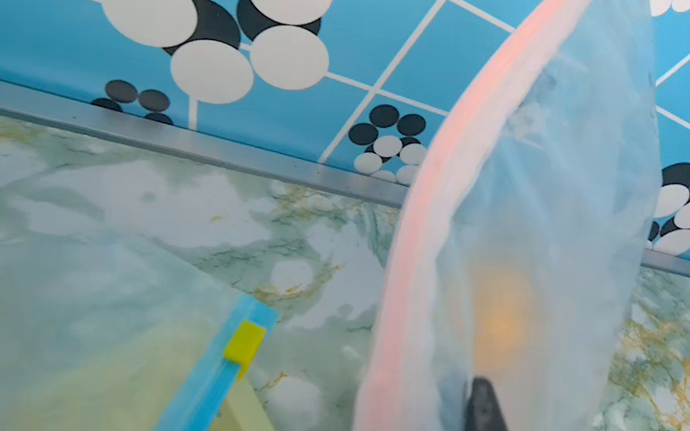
Seen from the camera, the surface at (170, 99) lies at a depth of 417 millimetres.
From the viewpoint of this photo, the surface at (291, 104) is 421 millimetres away.
Looking through the camera, the surface at (100, 168) is about 381 millimetres away.
The photo places the surface at (101, 32) at a depth of 373 millimetres.
